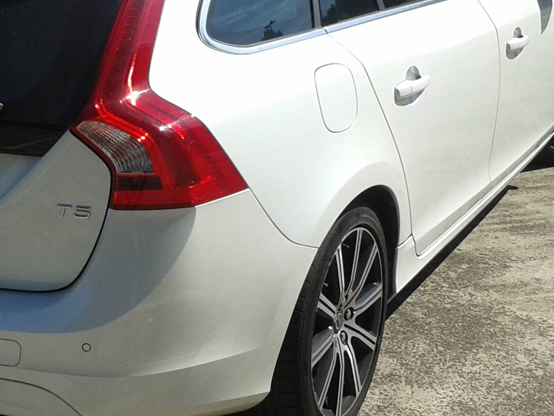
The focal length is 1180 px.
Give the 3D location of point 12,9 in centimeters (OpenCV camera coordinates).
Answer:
(-63, -47, 276)

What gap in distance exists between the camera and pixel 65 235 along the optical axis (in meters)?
2.66

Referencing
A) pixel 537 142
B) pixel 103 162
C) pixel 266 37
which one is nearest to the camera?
pixel 103 162

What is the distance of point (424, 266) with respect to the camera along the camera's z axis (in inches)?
160

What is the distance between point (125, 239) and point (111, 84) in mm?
356

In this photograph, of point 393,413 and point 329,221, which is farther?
point 393,413

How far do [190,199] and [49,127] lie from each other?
364 millimetres

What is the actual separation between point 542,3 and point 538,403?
6.11 ft

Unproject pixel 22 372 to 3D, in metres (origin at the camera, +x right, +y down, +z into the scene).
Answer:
(-0.59, 0.38, 2.69)

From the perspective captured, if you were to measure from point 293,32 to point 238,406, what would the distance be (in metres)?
1.03

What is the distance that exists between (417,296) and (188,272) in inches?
82.5

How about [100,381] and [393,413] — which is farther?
[393,413]

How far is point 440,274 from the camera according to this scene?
4.89 m

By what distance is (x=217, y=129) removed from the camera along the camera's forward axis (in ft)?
9.19

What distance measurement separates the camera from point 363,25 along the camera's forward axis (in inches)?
140

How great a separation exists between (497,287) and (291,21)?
189 centimetres

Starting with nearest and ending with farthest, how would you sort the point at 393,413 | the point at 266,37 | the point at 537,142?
the point at 266,37 < the point at 393,413 < the point at 537,142

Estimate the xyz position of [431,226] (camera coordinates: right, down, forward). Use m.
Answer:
(0.51, 0.06, 4.02)

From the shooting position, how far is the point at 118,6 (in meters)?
2.75

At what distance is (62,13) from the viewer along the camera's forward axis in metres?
2.75

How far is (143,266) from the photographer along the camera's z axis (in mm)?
2669

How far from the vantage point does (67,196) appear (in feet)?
8.66
